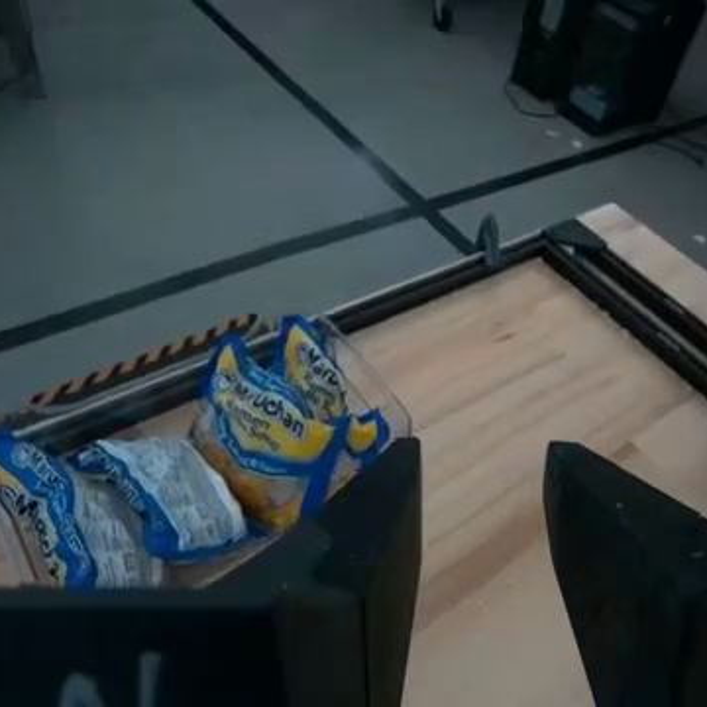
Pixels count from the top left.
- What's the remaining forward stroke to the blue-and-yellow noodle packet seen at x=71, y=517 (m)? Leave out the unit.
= 0.228
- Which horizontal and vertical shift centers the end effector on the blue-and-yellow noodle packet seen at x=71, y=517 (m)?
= 0.229 left / 0.164 down
